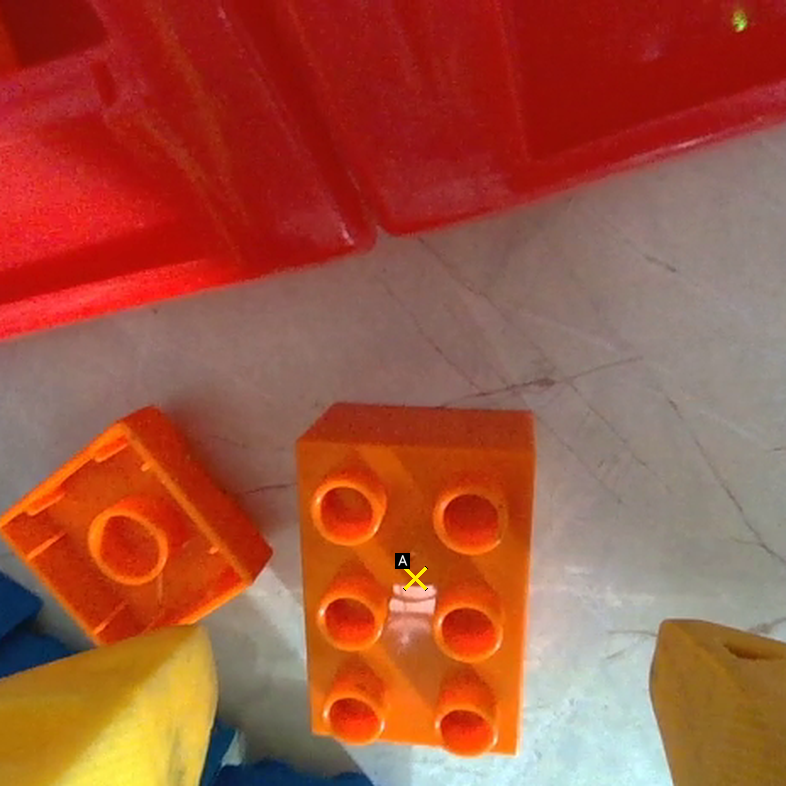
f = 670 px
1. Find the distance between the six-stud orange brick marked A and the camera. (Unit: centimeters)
9.0
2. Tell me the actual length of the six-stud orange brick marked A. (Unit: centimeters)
5.0
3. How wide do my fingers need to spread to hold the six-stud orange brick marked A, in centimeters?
3.2
